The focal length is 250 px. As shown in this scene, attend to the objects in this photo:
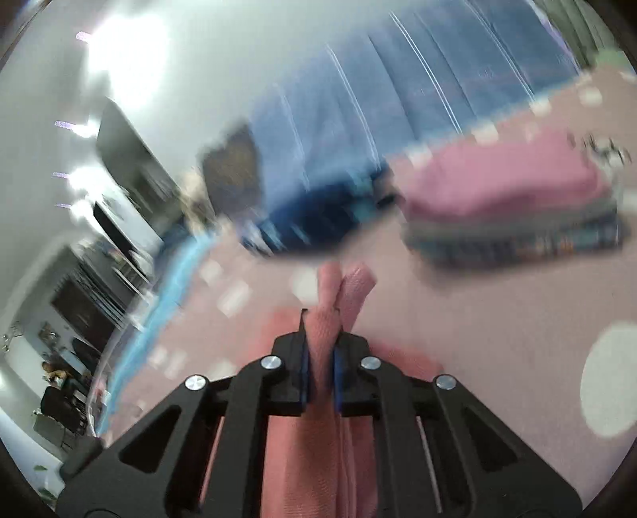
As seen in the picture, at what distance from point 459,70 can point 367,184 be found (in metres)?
0.66

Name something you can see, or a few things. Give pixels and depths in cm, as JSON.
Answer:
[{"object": "pink garment", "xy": [331, 291], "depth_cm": 12.8}]

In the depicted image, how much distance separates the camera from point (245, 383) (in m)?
0.07

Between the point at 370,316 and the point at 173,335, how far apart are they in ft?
1.80

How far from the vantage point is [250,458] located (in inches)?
1.59

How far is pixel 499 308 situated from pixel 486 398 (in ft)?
0.22

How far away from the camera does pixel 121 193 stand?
2455 mm

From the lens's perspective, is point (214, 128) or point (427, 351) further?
point (214, 128)

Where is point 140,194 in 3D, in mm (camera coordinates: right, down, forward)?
(-3000, -980, 3199)

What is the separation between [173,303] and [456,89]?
120.2 centimetres

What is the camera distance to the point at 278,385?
7.3 cm

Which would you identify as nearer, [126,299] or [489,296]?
[489,296]

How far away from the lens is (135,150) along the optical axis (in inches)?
116.96

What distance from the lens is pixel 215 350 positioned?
0.34 metres

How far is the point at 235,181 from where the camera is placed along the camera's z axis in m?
1.23

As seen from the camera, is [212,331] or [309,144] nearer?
[212,331]

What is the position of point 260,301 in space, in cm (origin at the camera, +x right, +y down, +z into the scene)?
(-9.2, 7.6, 37.1)

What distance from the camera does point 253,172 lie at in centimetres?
116.2
